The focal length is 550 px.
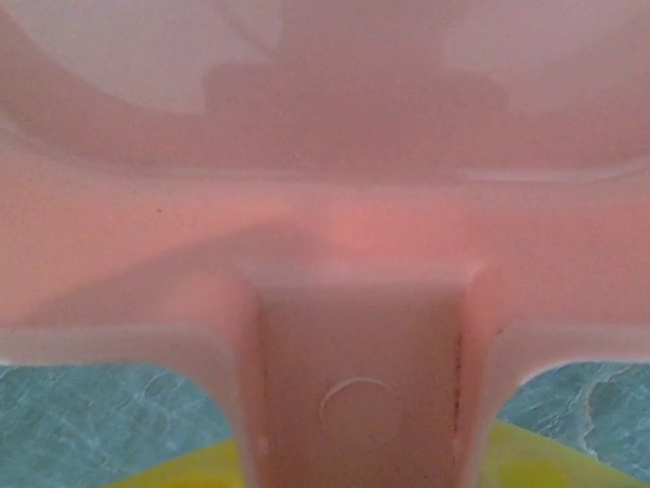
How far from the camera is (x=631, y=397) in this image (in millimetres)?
196

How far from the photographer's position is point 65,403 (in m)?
0.220

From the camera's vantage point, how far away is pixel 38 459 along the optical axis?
23.7cm

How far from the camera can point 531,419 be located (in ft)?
0.672

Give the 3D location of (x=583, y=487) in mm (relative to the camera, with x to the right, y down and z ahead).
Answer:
(31, 29, 64)

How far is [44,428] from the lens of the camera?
228 mm

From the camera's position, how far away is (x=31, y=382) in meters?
0.216

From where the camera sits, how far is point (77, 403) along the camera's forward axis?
0.220 meters

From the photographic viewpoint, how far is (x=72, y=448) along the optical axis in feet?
0.763

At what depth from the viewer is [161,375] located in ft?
0.685
